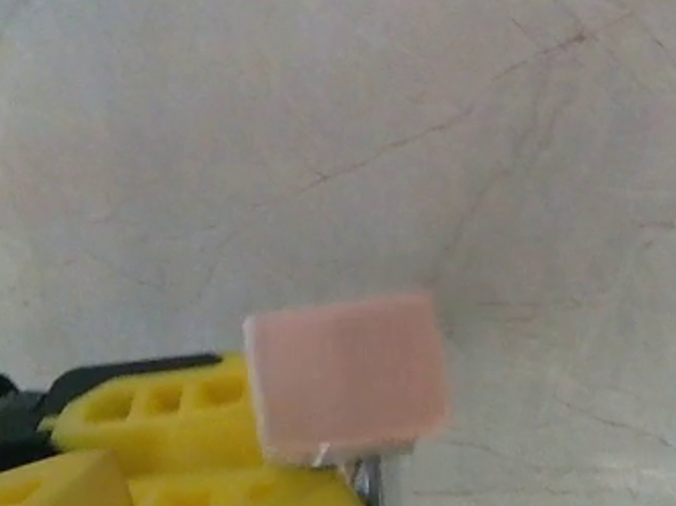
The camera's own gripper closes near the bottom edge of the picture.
Input: Tell me the sideways offset of the little pink oblong stapler near (351, 384) relative to the end effector. Answer in cm.
Output: 1.0cm to the left
Input: Is the little pink oblong stapler near (351, 384) beyond where the jaws end up after a 7cm advance along their pointing direction? Yes or no?
Output: no
